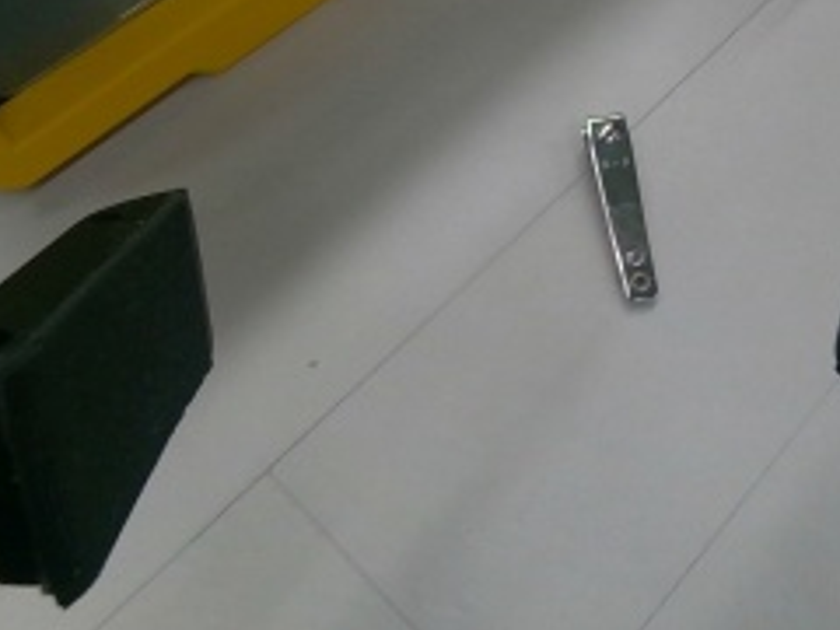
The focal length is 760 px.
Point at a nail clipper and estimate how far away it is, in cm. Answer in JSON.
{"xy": [621, 204], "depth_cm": 21.8}
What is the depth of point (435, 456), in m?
0.194
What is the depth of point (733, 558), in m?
0.186
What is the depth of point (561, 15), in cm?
25.6
